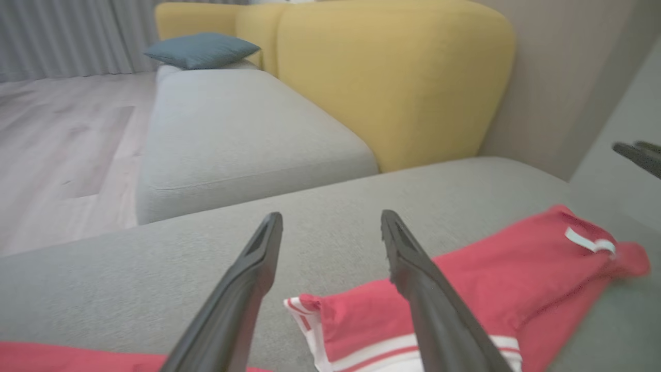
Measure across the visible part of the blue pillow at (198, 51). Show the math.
Real span ≈ 65.5 cm
Opposite edges: (144, 54), (259, 48)
Apparent span = sqrt((259 - 144)^2 + (54 - 48)^2) = 115 px
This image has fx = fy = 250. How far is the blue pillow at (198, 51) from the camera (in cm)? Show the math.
Distance = focal length * real span / apparent span = 250 * 65.5 / 115 = 142.4 cm
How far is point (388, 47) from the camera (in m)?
0.610
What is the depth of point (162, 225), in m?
0.351
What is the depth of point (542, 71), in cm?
59.7
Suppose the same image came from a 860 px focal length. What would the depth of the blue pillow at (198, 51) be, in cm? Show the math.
Distance = focal length * real span / apparent span = 860 * 65.5 / 115 = 489.8 cm
